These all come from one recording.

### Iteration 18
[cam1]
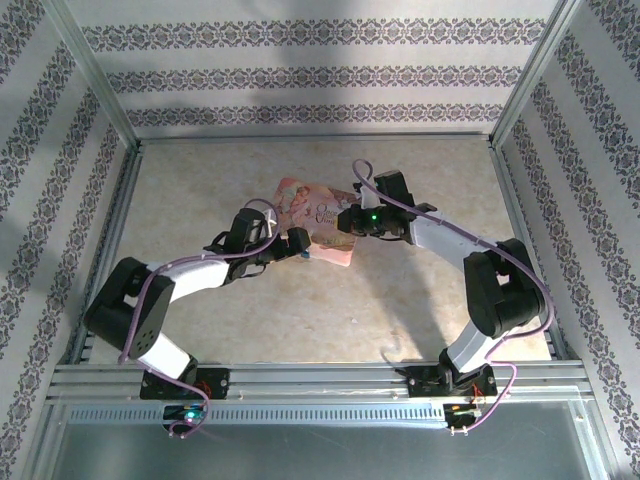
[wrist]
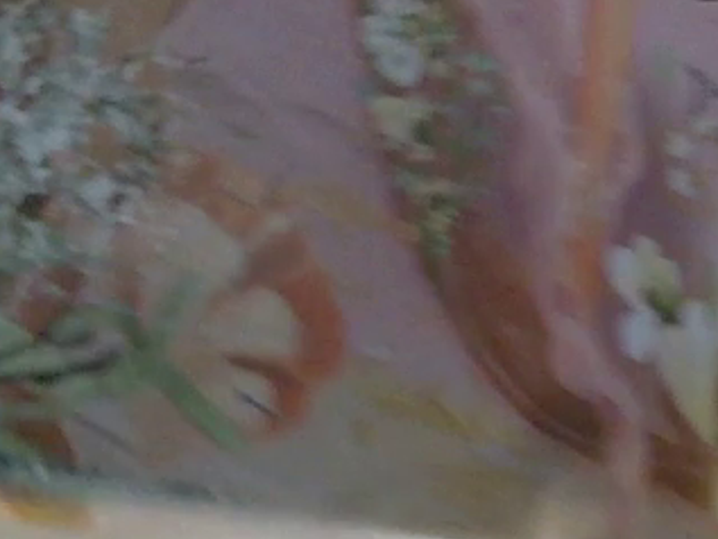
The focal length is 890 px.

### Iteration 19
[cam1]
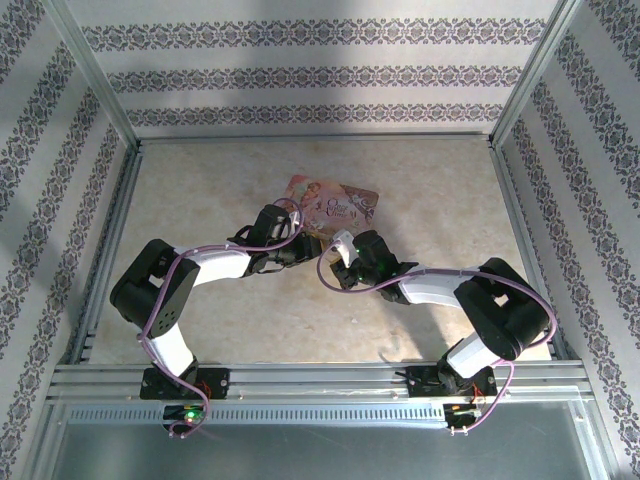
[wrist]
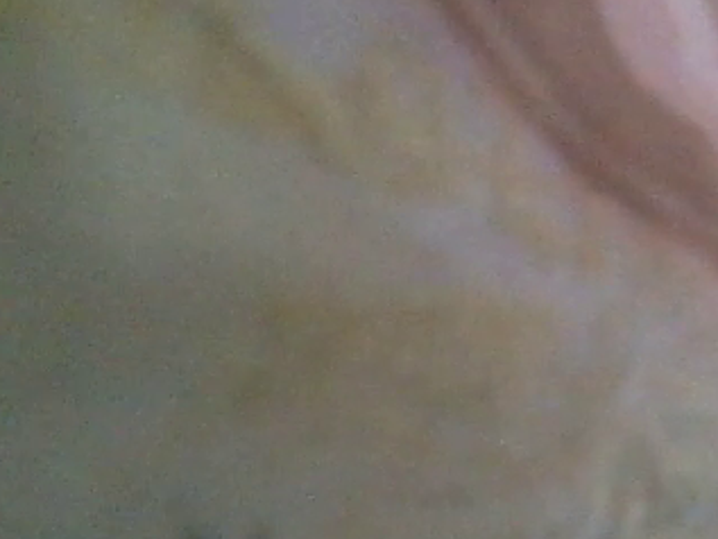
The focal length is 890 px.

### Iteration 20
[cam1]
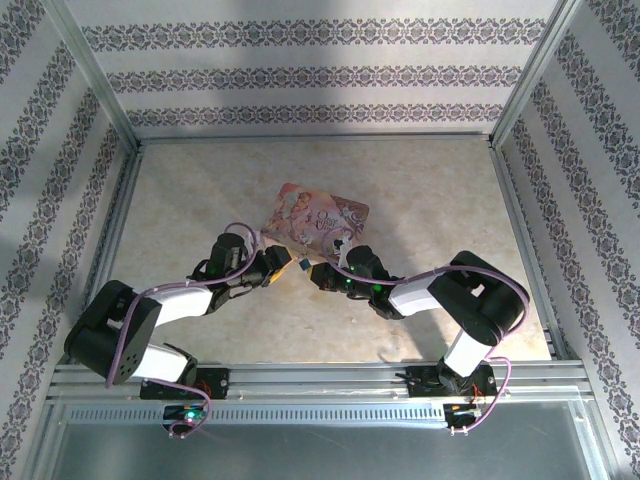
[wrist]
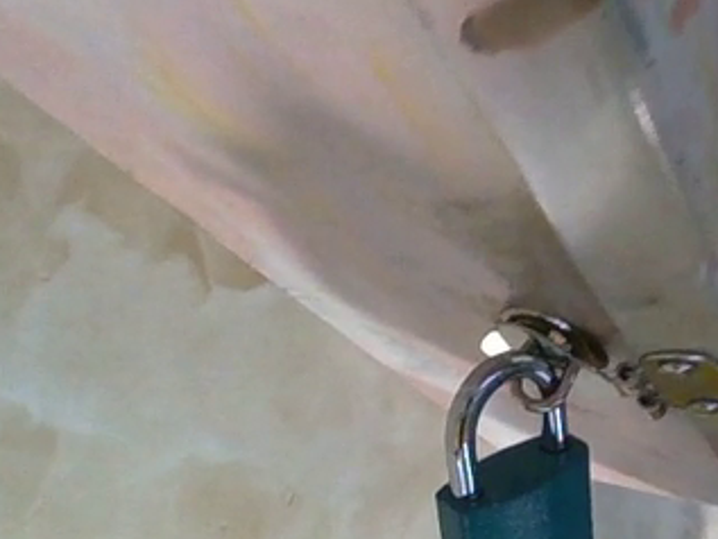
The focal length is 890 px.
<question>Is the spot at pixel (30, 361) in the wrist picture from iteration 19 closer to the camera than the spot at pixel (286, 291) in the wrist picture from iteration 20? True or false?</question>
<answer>true</answer>
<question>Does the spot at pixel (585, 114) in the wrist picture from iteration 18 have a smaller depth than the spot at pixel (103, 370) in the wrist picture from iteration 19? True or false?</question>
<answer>false</answer>
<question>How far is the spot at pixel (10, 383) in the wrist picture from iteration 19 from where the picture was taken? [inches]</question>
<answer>2.1</answer>
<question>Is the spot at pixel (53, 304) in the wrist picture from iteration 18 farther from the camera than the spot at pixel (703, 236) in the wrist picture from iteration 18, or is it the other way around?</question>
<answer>spot at pixel (703, 236) in the wrist picture from iteration 18</answer>
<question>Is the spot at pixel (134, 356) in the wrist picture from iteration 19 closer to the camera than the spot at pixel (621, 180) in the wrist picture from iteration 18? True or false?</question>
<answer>true</answer>
